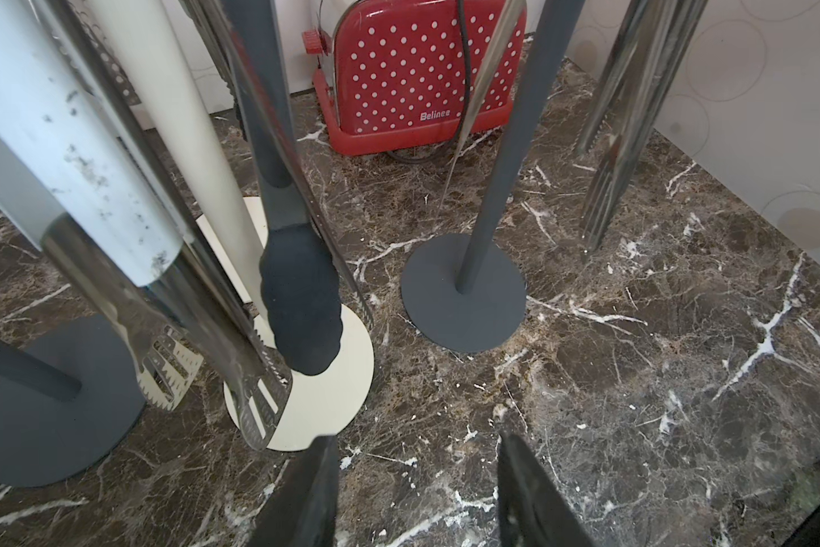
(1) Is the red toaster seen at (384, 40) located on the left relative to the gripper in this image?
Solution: Yes
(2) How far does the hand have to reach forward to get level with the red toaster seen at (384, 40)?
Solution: Approx. 402 millimetres.
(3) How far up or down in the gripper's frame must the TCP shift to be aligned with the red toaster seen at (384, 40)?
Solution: Up: 84 millimetres.
